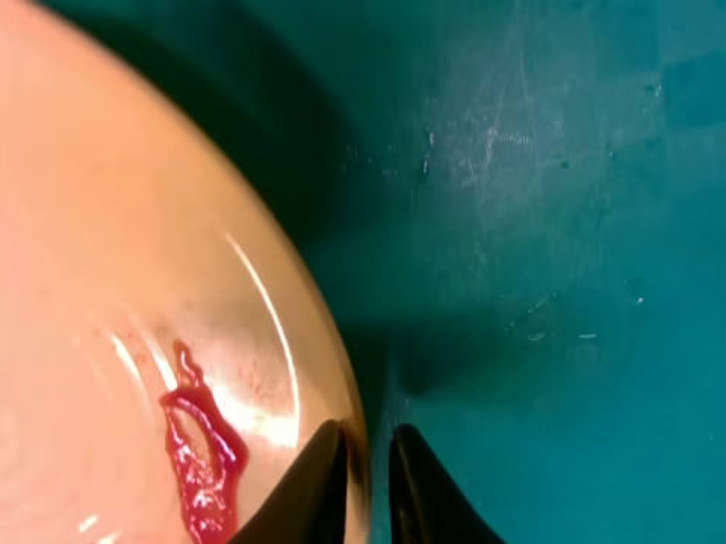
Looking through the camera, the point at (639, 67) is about 9 cm away.
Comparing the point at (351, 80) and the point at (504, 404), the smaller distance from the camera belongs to the point at (351, 80).
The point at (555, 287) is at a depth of 10 cm.
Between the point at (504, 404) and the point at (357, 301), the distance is 4 cm.
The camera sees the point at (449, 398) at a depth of 11 cm.
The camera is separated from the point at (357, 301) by 10 cm.
